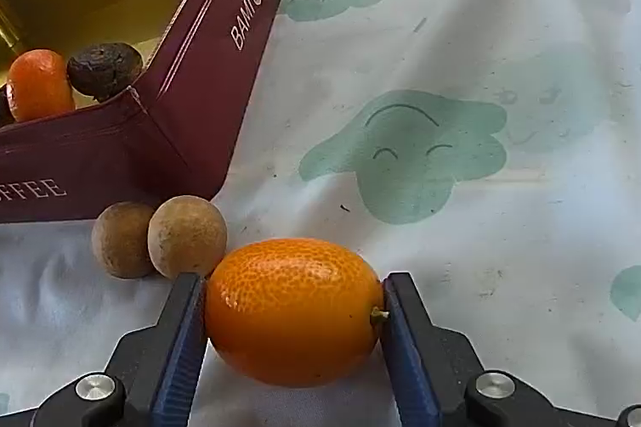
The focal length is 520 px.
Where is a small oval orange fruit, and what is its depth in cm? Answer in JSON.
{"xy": [296, 311], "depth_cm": 10.4}
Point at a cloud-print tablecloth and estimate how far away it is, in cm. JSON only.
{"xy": [635, 86], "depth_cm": 13.4}
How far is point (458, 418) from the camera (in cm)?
7.0
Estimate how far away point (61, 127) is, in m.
0.15
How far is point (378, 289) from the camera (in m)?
0.11
